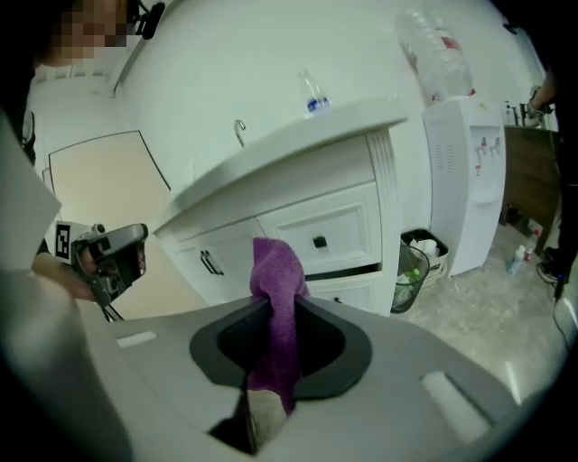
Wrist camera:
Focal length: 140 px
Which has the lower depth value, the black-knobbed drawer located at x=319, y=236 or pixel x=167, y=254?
the black-knobbed drawer located at x=319, y=236

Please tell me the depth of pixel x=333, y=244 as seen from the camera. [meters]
0.344 meters

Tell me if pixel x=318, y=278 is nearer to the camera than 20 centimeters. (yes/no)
no

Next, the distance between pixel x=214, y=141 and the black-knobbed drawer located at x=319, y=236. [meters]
0.902 meters

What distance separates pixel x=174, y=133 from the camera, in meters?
0.756 meters

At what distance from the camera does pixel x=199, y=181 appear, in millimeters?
285 millimeters

